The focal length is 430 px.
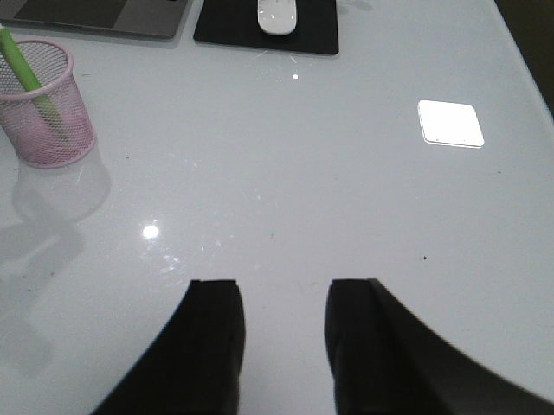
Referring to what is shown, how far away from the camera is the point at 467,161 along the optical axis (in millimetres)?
498

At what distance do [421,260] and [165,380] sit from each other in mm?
377

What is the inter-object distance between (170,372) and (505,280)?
410mm

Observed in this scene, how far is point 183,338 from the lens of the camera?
8.5cm

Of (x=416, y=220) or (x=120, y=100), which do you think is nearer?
(x=416, y=220)

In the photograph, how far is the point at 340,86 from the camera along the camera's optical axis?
0.564 meters

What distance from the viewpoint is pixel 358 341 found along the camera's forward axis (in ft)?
0.296

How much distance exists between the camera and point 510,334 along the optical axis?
0.375 m

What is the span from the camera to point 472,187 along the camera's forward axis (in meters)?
0.475

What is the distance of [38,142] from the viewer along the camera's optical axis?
41.8 centimetres

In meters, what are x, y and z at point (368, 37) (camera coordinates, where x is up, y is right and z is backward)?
(0.239, 0.140, -0.640)

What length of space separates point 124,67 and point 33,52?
0.139 meters

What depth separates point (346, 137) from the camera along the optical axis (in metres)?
0.509

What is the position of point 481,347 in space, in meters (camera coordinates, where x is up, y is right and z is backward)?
(-0.127, 0.176, -0.366)

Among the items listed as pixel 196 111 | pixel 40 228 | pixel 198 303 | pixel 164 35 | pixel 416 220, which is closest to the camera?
pixel 198 303

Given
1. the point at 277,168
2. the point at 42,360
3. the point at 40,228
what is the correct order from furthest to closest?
the point at 277,168
the point at 40,228
the point at 42,360

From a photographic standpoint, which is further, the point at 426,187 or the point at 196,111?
the point at 196,111

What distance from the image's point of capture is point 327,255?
40.9 cm

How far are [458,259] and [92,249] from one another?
1.140ft

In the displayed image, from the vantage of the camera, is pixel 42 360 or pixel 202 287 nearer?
pixel 202 287

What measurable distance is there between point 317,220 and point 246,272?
9.3 centimetres

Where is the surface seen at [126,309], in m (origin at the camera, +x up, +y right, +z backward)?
(-0.095, -0.125, -0.363)

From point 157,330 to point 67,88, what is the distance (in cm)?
23.8
